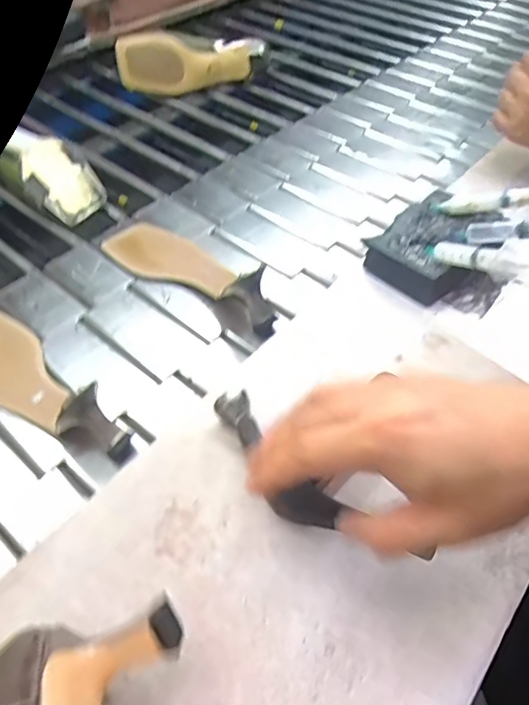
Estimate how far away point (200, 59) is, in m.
0.847
